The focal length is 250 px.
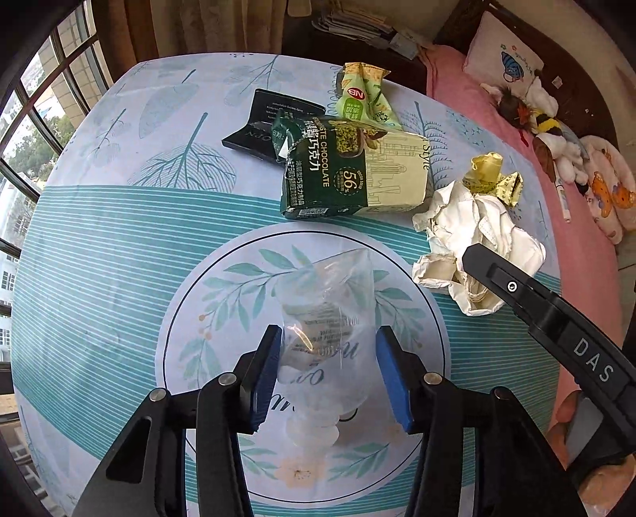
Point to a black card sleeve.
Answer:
(270, 119)

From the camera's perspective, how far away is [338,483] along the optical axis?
120 mm

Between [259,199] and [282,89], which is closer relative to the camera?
[259,199]

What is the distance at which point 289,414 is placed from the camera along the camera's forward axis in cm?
12.7

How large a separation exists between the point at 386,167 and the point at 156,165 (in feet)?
0.568

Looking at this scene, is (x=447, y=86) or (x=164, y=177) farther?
(x=447, y=86)

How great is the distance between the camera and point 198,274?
0.136 meters

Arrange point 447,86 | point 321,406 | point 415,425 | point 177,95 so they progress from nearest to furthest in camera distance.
point 415,425 < point 321,406 < point 177,95 < point 447,86

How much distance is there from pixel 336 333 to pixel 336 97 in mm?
222

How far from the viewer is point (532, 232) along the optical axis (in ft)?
0.742

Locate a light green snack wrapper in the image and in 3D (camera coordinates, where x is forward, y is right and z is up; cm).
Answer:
[364,96], at (18.1, 3.2, 16.1)

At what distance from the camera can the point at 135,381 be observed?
0.108 m

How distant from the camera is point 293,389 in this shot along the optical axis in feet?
0.379

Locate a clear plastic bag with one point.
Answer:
[326, 318]

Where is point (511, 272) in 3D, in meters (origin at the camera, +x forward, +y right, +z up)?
(0.096, 0.090, 0.000)

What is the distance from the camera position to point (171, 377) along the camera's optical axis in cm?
11.7

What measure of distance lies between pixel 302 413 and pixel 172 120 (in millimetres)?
255

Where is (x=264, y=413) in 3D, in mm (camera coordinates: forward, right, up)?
(76, -23, -51)

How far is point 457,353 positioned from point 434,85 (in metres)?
0.958

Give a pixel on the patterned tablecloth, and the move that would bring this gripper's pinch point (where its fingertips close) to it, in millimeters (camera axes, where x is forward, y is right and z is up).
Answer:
[119,247], offset (-5, -147, 53)

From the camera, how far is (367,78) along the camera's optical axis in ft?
0.639

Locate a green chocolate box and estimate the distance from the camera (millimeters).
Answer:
[350,171], 130 millimeters
